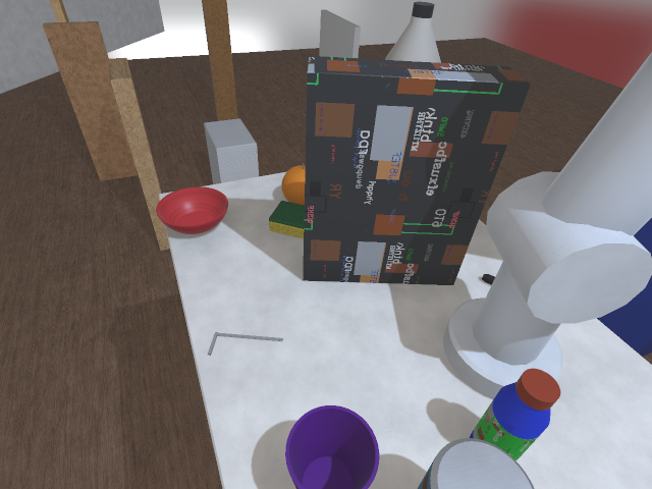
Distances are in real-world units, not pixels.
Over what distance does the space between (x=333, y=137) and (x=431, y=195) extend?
139 mm

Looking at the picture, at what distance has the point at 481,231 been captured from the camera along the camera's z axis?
0.67 m

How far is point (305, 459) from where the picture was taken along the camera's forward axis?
362 mm

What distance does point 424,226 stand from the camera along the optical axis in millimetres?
499

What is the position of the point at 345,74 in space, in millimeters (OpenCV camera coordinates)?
(19, -164, 377)

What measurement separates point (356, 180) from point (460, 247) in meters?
0.18

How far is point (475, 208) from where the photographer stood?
48.1 centimetres

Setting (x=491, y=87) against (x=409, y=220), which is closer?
(x=491, y=87)

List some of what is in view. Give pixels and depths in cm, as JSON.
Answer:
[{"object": "bowl", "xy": [193, 210], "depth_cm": 66.6}, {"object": "hex key", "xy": [239, 336], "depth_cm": 48.0}, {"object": "box", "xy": [400, 165], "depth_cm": 44.2}, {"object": "bottle", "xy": [519, 413], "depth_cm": 32.5}]

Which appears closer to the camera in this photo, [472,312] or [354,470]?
[354,470]

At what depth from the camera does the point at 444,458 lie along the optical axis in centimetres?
28.3

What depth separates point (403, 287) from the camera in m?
0.56

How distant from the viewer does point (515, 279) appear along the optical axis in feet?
1.17

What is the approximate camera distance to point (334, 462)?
0.38 meters

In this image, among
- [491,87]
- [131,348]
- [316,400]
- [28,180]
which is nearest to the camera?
[491,87]

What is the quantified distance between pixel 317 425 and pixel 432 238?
277 mm

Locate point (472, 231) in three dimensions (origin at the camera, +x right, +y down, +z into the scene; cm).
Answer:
(18.9, -1.6, 50.5)

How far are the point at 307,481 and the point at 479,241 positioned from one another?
17.98 inches
